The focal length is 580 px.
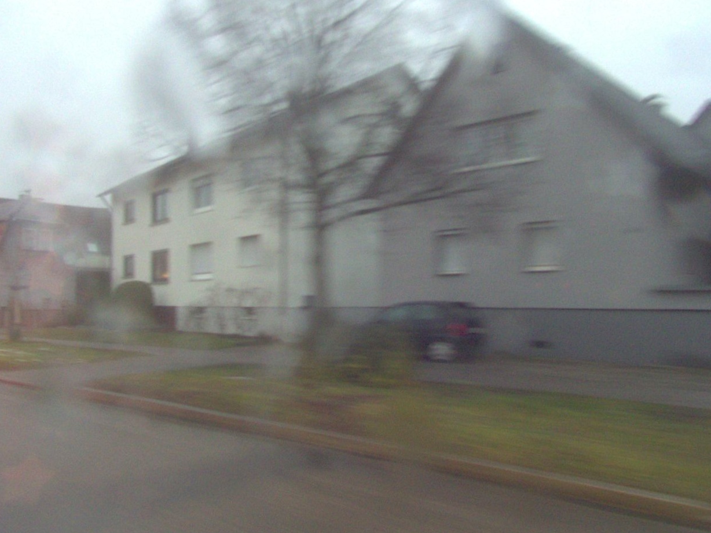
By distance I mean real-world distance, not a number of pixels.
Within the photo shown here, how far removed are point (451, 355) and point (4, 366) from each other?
33.5 feet

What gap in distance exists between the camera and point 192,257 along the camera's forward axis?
2444 cm

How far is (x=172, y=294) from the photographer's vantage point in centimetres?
2551

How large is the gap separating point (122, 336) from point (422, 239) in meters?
13.3

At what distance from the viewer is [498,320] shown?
15103mm

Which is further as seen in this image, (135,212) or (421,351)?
(135,212)

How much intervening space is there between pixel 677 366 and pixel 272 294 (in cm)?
1221

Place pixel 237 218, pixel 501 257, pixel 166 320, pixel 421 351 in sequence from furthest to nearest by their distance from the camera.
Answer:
1. pixel 166 320
2. pixel 237 218
3. pixel 501 257
4. pixel 421 351

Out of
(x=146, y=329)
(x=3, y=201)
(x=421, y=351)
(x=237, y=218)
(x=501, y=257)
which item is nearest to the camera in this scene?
(x=421, y=351)

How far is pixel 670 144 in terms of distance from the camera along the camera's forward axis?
505 inches

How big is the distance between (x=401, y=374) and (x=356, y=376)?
0.82 meters

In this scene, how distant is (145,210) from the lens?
2790 cm

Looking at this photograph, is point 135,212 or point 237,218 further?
point 135,212

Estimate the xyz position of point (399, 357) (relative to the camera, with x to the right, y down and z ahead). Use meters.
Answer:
(0.64, 1.34, 8.67)

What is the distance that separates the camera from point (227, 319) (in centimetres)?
2189

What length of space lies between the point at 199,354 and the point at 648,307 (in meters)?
11.1

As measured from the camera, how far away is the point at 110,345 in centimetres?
1913

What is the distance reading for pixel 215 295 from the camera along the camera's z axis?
22.7 meters

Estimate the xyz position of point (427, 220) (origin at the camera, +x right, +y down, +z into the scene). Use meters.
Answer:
(1.98, -1.25, 16.52)

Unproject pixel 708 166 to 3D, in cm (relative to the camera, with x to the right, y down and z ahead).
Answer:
(907, -248, 1578)

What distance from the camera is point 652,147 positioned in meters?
13.3

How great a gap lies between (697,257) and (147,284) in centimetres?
2078

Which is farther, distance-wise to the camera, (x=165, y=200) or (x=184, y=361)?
(x=165, y=200)
